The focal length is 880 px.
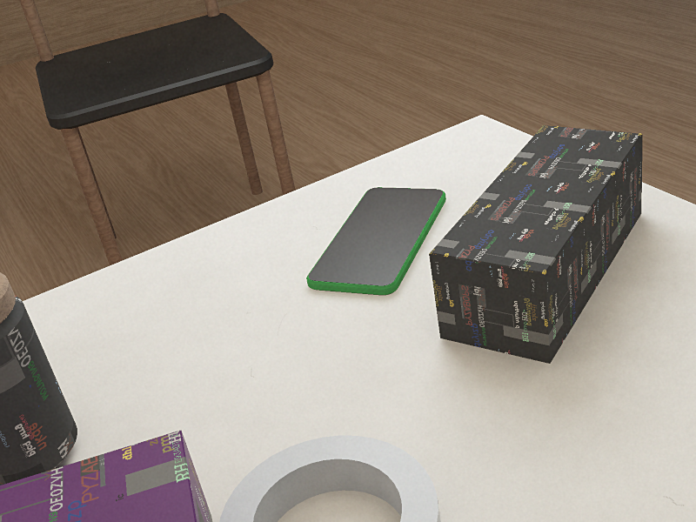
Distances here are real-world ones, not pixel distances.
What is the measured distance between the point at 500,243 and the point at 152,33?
62.50 inches

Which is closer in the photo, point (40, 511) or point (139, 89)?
point (40, 511)

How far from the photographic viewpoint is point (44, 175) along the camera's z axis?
2.570 metres

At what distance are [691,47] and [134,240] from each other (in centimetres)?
169.5

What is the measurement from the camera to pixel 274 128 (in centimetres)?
175.9

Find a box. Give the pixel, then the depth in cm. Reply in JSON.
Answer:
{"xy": [538, 242], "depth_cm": 54.1}

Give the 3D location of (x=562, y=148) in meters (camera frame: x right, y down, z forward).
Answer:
(0.156, -0.082, 0.642)

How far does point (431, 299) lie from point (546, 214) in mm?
108

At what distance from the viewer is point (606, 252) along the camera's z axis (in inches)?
24.14

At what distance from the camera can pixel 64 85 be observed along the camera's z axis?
1743 millimetres

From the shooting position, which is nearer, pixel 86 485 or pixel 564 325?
pixel 86 485

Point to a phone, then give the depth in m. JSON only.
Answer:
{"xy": [378, 241], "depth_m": 0.691}

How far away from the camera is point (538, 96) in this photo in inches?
97.38

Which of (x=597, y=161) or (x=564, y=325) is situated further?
(x=597, y=161)

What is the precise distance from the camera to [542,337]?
0.538 meters

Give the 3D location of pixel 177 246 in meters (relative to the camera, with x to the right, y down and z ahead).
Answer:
(-0.145, -0.012, 0.754)

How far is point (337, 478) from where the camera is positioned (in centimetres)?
48.2

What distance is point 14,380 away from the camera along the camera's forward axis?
0.497 m

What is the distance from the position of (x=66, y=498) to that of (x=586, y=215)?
349mm
